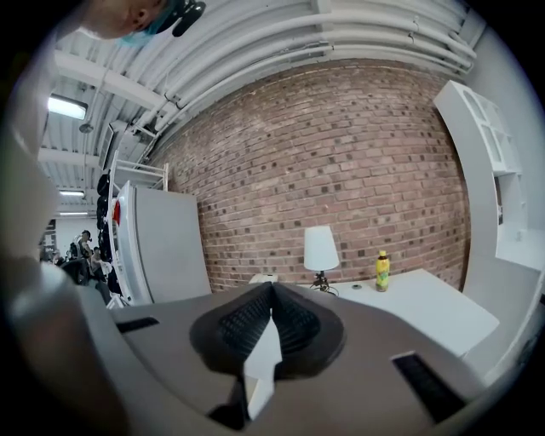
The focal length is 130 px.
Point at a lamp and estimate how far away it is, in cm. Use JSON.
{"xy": [320, 252], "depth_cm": 50.3}
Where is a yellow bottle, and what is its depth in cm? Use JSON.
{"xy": [383, 262], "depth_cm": 48.7}
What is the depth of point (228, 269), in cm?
97.2
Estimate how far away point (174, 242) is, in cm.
74.2
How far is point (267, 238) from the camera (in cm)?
85.9
